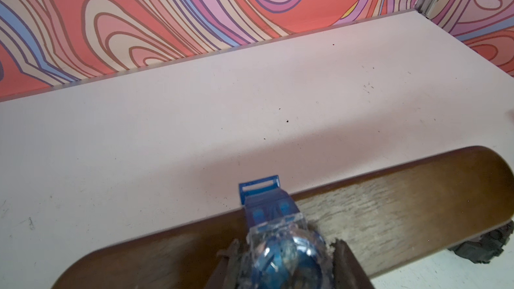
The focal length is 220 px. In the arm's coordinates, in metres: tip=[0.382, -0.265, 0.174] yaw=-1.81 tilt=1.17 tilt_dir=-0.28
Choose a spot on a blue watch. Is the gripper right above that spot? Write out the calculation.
Blue watch: pixel (285, 278)
Going straight down, the gripper lands at: (285, 252)
Gap right in the image: about -0.001 m
Gap up in the image: about -0.010 m
Image right, in the arm's axes = (cos(yaw), sin(yaw)) = (cos(-1.81), sin(-1.81)) = (-0.237, -0.972)
Image up, in the arm's axes = (-sin(yaw), cos(yaw)) = (0.972, -0.237)
Move = gap right * image right + gap up * image up = -0.001 * (-0.237, -0.972) + (-0.010) * (0.972, -0.237) = (-0.009, 0.003) m
Goal = tip + move = (0.382, -0.265) + (-0.009, 0.003) = (0.373, -0.262) m
Length of the move = sqrt((-0.009)^2 + 0.003^2) = 0.009 m
Lined up (within 0.02 m)? 0.009 < 0.02, so yes
